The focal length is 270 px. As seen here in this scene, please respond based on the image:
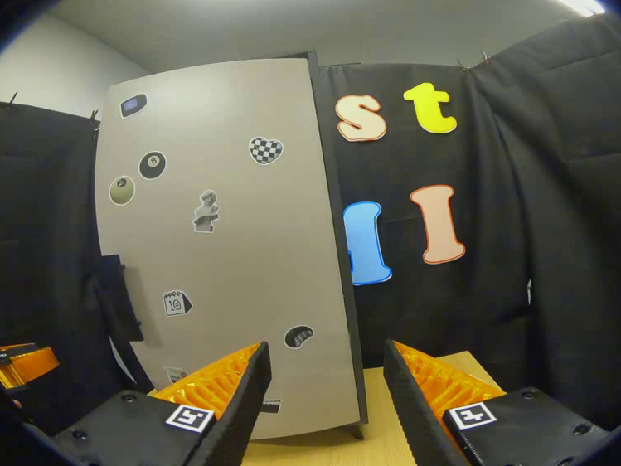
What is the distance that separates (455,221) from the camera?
87.5 centimetres

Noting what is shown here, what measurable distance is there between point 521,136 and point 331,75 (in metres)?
0.820

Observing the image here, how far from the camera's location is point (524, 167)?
0.701 m

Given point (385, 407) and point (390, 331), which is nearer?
point (385, 407)

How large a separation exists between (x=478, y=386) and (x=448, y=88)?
4.140ft

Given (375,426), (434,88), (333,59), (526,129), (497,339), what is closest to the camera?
(375,426)

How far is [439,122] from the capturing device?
895 millimetres

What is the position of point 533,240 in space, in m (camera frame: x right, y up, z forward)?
(0.770, -0.024, 0.680)

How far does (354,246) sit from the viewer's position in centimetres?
91.4

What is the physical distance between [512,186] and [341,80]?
84.0 centimetres

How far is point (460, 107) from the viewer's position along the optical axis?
0.881 meters

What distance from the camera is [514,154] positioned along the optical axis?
0.738 m

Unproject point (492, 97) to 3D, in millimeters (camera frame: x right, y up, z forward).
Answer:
(747, 654, 776)

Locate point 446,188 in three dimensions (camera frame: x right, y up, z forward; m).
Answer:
(0.502, 0.189, 0.882)

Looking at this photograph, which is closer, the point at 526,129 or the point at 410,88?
the point at 526,129

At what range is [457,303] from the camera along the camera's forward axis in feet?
2.848

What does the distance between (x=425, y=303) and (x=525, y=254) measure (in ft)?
1.426

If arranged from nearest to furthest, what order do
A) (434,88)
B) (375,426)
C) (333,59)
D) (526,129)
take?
1. (375,426)
2. (526,129)
3. (434,88)
4. (333,59)

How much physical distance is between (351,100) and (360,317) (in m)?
0.954

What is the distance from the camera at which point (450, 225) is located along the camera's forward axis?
0.877m

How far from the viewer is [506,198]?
2.570 ft

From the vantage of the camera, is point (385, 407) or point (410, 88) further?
point (410, 88)

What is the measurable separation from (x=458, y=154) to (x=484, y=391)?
1.040 m
